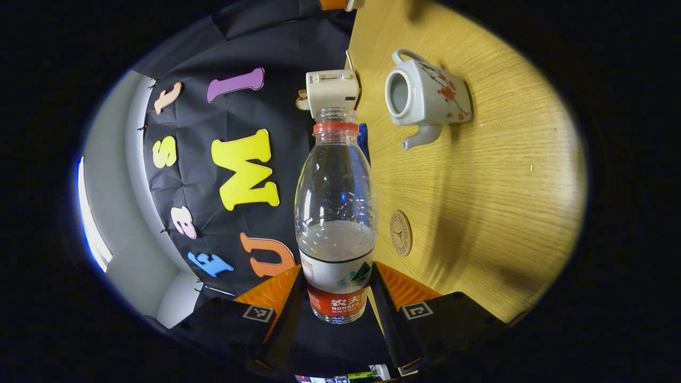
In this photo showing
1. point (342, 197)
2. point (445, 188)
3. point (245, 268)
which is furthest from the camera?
point (245, 268)

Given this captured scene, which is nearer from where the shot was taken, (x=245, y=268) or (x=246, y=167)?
(x=246, y=167)

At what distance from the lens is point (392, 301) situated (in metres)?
0.08

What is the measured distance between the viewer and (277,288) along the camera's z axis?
0.318ft

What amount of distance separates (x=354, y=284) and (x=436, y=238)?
0.425 feet

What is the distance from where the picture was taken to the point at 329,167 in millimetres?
97

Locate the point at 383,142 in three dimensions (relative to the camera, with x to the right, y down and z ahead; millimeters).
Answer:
(89, -122, 328)

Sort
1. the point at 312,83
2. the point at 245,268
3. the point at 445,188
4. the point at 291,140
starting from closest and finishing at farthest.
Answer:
the point at 445,188 → the point at 312,83 → the point at 291,140 → the point at 245,268

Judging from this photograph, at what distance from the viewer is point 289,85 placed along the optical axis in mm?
536

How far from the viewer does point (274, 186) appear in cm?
61.6

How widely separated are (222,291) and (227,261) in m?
0.39

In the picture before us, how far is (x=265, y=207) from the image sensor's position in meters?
0.64

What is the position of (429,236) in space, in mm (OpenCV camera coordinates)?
(116, 62, 194)

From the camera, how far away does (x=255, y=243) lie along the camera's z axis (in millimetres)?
684

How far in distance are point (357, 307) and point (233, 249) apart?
83.1 cm

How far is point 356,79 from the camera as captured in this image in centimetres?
35.1

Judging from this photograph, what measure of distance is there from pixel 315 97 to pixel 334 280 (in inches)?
17.62

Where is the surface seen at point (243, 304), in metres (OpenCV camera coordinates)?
(-0.053, 0.069, 0.064)

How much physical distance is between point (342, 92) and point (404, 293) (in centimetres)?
46.8

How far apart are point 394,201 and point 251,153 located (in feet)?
1.84

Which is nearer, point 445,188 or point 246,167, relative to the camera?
point 445,188

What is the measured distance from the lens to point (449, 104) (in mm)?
82

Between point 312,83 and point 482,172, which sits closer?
point 482,172
